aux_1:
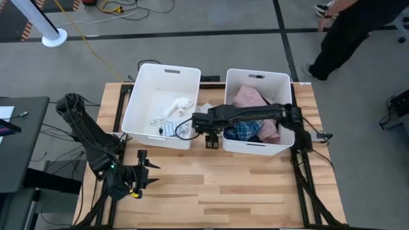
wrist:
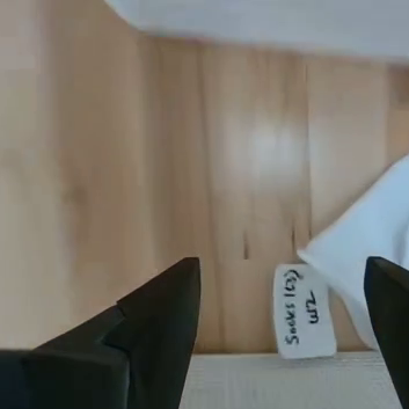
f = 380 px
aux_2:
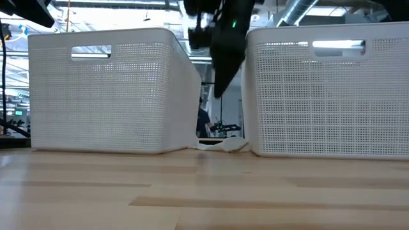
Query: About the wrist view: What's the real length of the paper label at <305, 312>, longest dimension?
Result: The true length of the paper label at <305, 312>, not its pixel size, is 4.8 cm.
